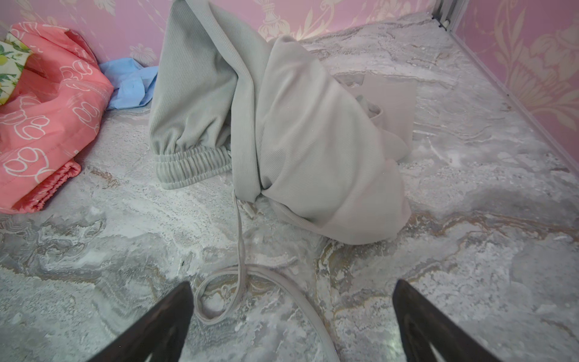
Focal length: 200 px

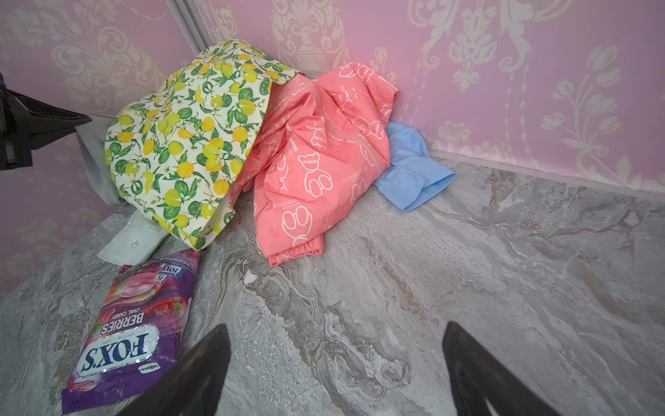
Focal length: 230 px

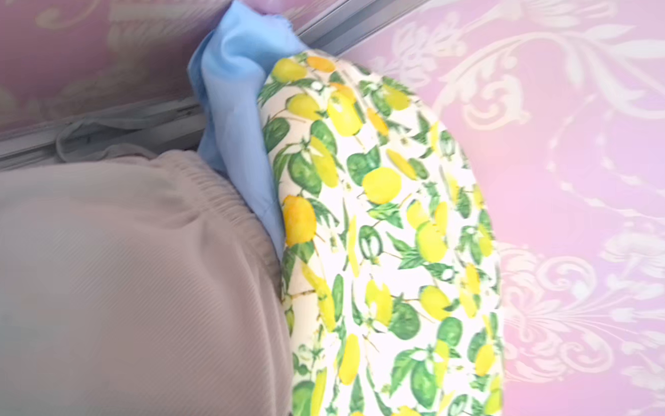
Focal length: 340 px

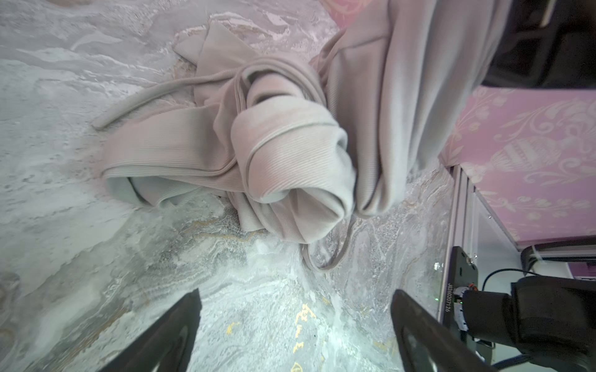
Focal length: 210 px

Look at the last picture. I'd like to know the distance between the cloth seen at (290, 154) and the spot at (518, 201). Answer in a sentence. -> A string stretched from the cloth seen at (290, 154) to the spot at (518, 201) would measure 66.9 centimetres.
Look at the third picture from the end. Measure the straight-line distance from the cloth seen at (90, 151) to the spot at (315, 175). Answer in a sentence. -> The segment joining the cloth seen at (90, 151) and the spot at (315, 175) has a length of 35.9 centimetres.
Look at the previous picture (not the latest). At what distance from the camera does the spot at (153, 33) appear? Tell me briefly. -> The depth of the spot at (153, 33) is 18.5 centimetres.
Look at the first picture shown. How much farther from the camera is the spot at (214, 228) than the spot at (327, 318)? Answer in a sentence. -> Depth-wise, the spot at (214, 228) exceeds the spot at (327, 318) by 5.8 centimetres.
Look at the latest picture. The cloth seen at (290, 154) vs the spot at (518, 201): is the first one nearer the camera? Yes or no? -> Yes
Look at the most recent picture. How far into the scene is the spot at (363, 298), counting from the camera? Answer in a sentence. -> By my estimate, the spot at (363, 298) is 25.4 centimetres from the camera.
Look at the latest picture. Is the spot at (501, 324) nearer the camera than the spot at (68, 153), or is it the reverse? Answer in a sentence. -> Looking at the spot at (501, 324) and the spot at (68, 153), what sits nearer the lens is the spot at (68, 153).
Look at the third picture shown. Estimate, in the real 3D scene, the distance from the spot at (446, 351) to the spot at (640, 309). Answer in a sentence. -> A straight line from the spot at (446, 351) to the spot at (640, 309) would be 23.5 centimetres long.
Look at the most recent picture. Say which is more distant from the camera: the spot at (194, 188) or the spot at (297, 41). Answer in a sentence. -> Comparing the spot at (194, 188) with the spot at (297, 41), the object at greater depth is the spot at (297, 41).
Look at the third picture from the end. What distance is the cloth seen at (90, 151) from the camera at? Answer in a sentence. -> Looking through the camera, the cloth seen at (90, 151) is about 36.6 centimetres away.
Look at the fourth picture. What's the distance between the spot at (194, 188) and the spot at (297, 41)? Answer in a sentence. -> The 3D distance between the spot at (194, 188) and the spot at (297, 41) comes to 27.4 centimetres.
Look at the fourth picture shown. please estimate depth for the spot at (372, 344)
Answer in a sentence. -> The estimated depth of the spot at (372, 344) from the camera is 24.2 centimetres.
